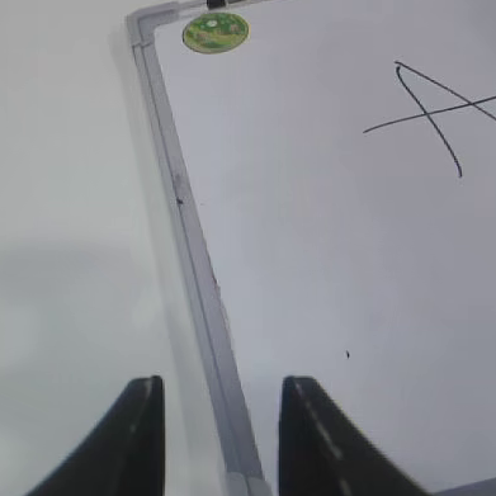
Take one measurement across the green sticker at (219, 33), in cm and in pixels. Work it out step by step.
Actual size ≈ 5.6 cm
Edge pixels: (183, 33), (248, 33)
Size in the image = 248 - 183 = 65 px
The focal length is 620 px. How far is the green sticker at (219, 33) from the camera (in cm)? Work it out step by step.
Depth = focal length × actual size / size in the image = 620 × 5.6 / 65 = 53.4 cm
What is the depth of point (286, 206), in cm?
42.3
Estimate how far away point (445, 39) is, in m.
0.506
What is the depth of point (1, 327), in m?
0.391
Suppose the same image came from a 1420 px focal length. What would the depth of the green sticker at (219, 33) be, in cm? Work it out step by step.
Depth = focal length × actual size / size in the image = 1420 × 5.6 / 65 = 122.3 cm
